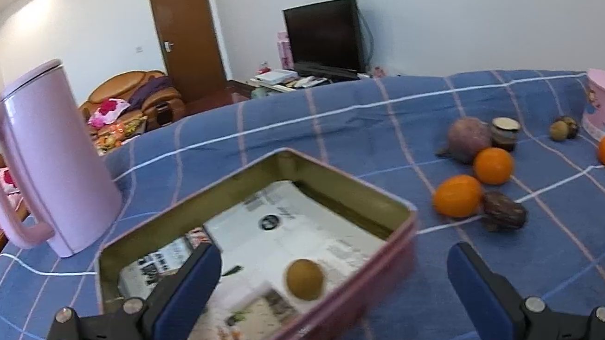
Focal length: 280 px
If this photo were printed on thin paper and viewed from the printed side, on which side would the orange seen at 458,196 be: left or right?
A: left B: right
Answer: B
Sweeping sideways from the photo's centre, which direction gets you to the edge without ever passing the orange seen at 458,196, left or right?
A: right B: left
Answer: B
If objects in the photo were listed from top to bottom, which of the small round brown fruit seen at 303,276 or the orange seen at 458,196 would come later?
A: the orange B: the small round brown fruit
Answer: B
